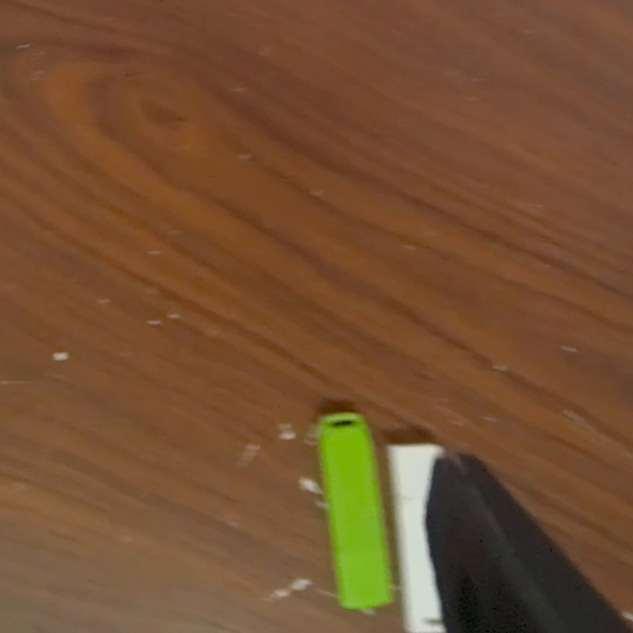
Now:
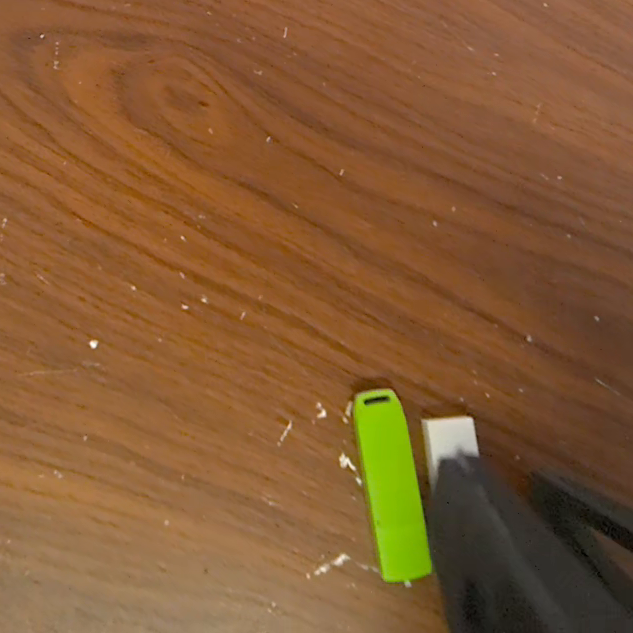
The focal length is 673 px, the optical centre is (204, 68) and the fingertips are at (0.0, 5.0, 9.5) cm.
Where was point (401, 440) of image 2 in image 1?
[366, 464]
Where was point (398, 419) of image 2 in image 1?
[364, 442]
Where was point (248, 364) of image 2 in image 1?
[214, 382]
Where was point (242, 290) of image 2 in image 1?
[212, 308]
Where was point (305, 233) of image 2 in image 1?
[277, 252]
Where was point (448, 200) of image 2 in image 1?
[423, 224]
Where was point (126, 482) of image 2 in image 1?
[87, 497]
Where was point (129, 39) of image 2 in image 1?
[110, 52]
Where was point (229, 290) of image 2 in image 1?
[199, 307]
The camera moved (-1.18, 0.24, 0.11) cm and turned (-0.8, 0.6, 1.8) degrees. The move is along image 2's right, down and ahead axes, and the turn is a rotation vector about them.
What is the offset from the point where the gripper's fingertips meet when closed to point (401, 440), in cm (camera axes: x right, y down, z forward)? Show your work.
Same point in image 1: (366, 464)
Lens distortion: small
Without the rotation = (366, 464) rotated by (0.8, -0.6, -1.8) degrees = (369, 445)
Parallax in x = 369 − 401 = -32 px
Pixels from centre = 369 − 204 = 165 px
Depth = (focal length × move right − pixels from centre × move ahead) / parallax = (673 × (-1.18) − 165 × 0.11) / (-32) = (-794.14 − 18.15) / (-32) = -812.29 / (-32) = 25.4 cm
Right of the camera ≈ 7.4 cm
Down from the camera ≈ 13.1 cm
From the fingertips = (right, down, depth) − fingertips = (7.4, 13.1, 25.4) − (0.0, 5.0, 9.5) = (7.4, 8.1, 15.9) cm
Between the fingers? no
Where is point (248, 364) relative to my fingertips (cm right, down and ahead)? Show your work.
Same point in image 1: (214, 382)
Lens distortion: small
Without the rotation = (214, 382) rotated by (0.8, -0.6, -1.8) degrees = (217, 370)
Parallax in x = 217 − 248 = -31 px
Pixels from centre = 217 − 204 = 13 px
Depth = (focal length × move right − pixels from centre × move ahead) / parallax = (673 × (-1.18) − 13 × 0.11) / (-31) = (-794.14 − 1.43) / (-31) = -795.57 / (-31) = 25.7 cm
Right of the camera ≈ 1.7 cm
Down from the camera ≈ 10.5 cm
From the fingertips = (right, down, depth) − fingertips = (1.7, 10.5, 25.7) − (0.0, 5.0, 9.5) = (1.7, 5.5, 16.2) cm
Between the fingers? no
